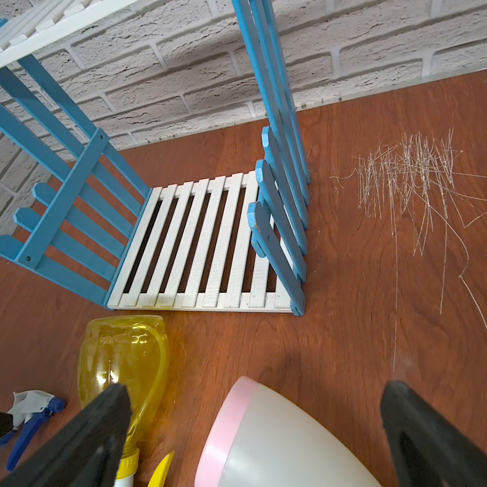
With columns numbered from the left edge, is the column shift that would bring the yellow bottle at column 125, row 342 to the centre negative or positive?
positive
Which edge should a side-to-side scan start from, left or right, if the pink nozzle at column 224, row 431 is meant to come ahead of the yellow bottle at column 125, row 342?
right
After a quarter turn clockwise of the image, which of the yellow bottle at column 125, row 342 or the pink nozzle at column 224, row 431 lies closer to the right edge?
the yellow bottle
